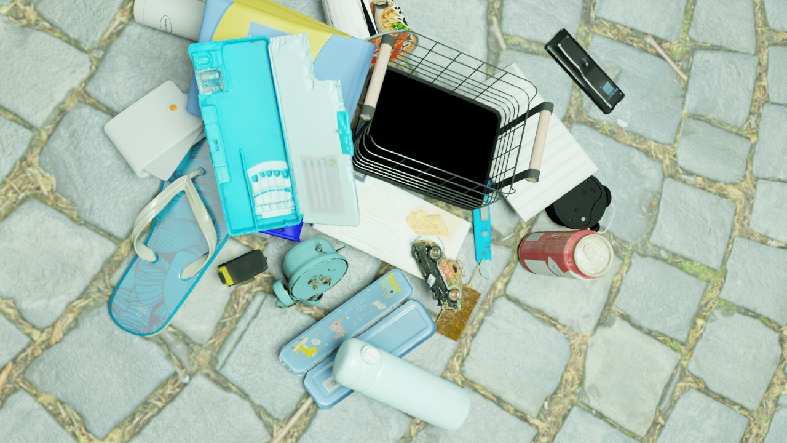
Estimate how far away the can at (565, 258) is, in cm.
80.1
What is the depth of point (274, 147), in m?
0.629
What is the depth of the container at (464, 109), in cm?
74.8
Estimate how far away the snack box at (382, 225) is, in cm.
81.2
